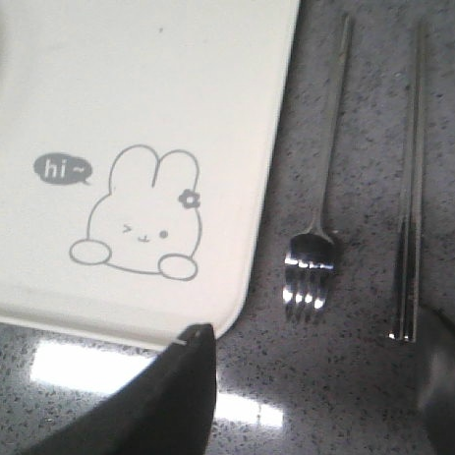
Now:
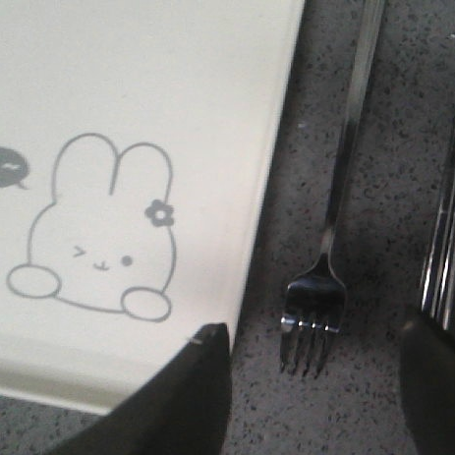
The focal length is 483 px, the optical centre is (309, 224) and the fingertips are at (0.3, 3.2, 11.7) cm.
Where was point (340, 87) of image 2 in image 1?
[320, 110]
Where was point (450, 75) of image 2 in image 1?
[399, 99]
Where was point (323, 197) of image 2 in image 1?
[313, 184]
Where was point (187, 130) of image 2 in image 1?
[210, 140]
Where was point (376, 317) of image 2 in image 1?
[361, 275]
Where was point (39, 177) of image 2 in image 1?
[100, 176]
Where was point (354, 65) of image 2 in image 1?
[329, 94]
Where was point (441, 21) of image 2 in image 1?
[389, 65]
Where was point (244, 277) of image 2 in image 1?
[253, 247]
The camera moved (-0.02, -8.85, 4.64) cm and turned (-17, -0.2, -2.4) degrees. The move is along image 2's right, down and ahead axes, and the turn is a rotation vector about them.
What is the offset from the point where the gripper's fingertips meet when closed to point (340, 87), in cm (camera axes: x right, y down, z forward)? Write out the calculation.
Match in image 1: (320, 110)
Lens distortion: small
Corrected for the turn = (320, 110) rotated by (17, 0.2, 2.4) degrees = (332, -57)
Parallax in y = -57 - 87 = -144 px
Pixels from centre = -57 - 224 = -281 px
Depth = (focal length * move down - pixels from centre * move ahead) / parallax = (483 * (-8.85) - (-281) * 4.64) / (-144) = (-4274.55 - (-1303.84)) / (-144) = -2970.71 / (-144) = 20.6 cm
Right of the camera = (x - centre x) * depth / focal length = (340 - 309) * 20.6 / 483 = 1.3 cm
Down from the camera = (y - centre y) * depth / focal length = (87 - 224) * 20.6 / 483 = -5.8 cm
From the fingertips = (right, down, depth) - fingertips = (1.3, -5.8, 20.6) - (0.3, 3.2, 11.7) = (1.0, -9.0, 8.9) cm
Between the fingers? no
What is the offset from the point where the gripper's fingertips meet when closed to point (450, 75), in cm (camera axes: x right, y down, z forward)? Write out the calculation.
Match in image 1: (399, 99)
Lens distortion: small
Corrected for the turn = (399, 99) rotated by (17, 0.2, 2.4) degrees = (422, -67)
Parallax in y = -67 - 75 = -142 px
Pixels from centre = -67 - 224 = -291 px
Depth = (focal length * move down - pixels from centre * move ahead) / parallax = (483 * (-8.85) - (-291) * 4.64) / (-142) = (-4274.55 - (-1350.24)) / (-142) = -2924.31 / (-142) = 20.6 cm
Right of the camera = (x - centre x) * depth / focal length = (450 - 309) * 20.6 / 483 = 6.0 cm
Down from the camera = (y - centre y) * depth / focal length = (75 - 224) * 20.6 / 483 = -6.4 cm
From the fingertips = (right, down, depth) - fingertips = (6.0, -6.4, 20.6) - (0.3, 3.2, 11.7) = (5.7, -9.6, 8.9) cm
Between the fingers? no
